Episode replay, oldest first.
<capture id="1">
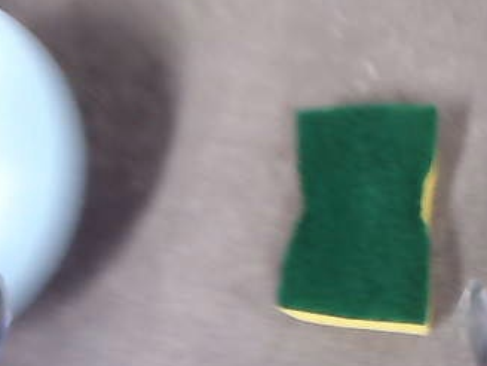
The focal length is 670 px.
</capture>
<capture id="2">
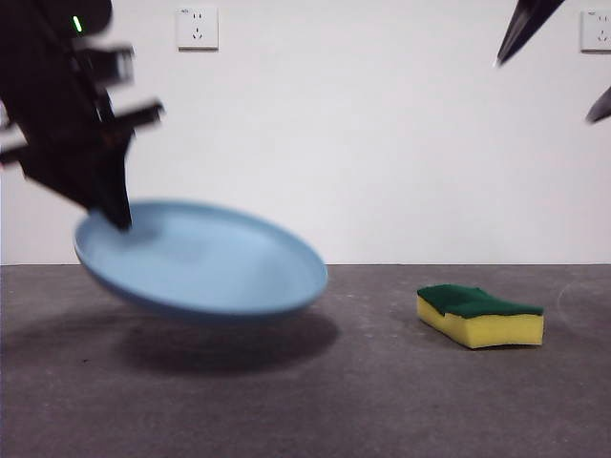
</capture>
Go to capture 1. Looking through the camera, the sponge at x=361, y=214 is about 30 centimeters away.
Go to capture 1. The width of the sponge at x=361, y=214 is 6 centimeters.
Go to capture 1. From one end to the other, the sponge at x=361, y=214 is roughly 10 centimeters.
